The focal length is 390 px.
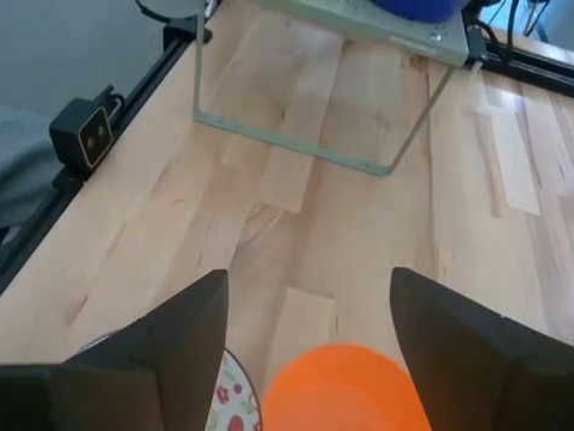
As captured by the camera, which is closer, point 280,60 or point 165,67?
point 165,67

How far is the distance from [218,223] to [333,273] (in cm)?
11.4

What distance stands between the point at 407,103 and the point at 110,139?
0.387 meters

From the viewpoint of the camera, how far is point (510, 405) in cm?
6.1

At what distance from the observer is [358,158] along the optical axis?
0.450 metres

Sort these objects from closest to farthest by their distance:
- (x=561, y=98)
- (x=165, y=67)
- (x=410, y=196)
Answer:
(x=410, y=196)
(x=165, y=67)
(x=561, y=98)

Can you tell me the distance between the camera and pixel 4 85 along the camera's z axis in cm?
157.9

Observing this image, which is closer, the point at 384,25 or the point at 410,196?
the point at 384,25

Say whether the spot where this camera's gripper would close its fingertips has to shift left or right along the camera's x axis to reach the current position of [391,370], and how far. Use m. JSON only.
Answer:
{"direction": "right", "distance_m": 0.063}

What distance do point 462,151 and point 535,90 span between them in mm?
261

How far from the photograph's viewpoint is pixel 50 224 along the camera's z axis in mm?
318

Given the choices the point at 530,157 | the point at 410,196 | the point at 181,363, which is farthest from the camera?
the point at 530,157

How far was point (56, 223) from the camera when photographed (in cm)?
32.1

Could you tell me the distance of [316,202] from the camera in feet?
1.299

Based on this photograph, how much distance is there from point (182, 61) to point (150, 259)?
28.8 centimetres

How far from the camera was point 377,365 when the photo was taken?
0.266 meters

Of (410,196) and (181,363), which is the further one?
(410,196)

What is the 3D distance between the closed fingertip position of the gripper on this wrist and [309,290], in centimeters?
23.0

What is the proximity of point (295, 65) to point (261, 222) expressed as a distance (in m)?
0.277

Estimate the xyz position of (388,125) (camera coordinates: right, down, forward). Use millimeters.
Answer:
(129, -116, 503)

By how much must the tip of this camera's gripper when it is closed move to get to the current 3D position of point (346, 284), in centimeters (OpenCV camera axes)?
(4.5, 4.2, 23.8)

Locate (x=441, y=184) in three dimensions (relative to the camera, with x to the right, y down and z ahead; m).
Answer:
(0.180, -0.035, 0.456)

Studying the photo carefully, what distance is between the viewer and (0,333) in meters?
0.262

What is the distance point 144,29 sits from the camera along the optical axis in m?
2.021

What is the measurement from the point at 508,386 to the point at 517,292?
0.377 meters

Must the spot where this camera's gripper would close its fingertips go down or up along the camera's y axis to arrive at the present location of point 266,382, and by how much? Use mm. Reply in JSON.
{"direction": "down", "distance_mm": 103}

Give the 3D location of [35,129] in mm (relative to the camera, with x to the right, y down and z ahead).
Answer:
(-409, -139, 616)
